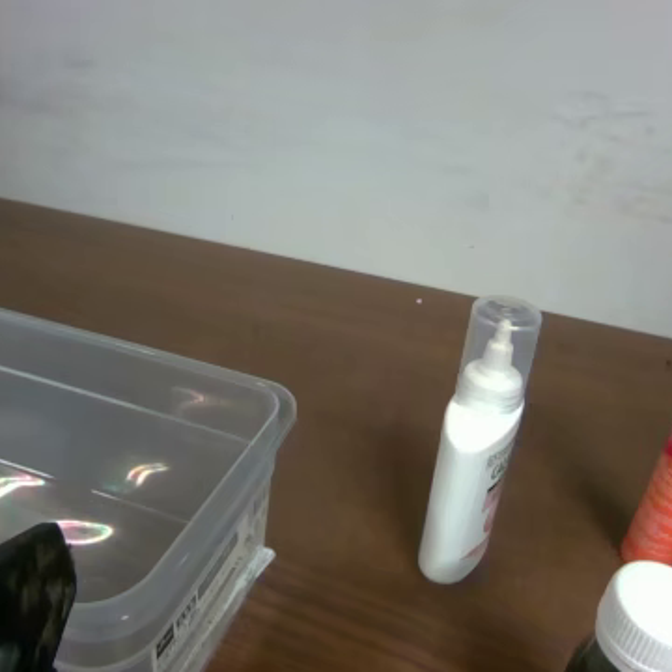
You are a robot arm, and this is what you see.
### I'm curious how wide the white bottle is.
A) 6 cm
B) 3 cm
B

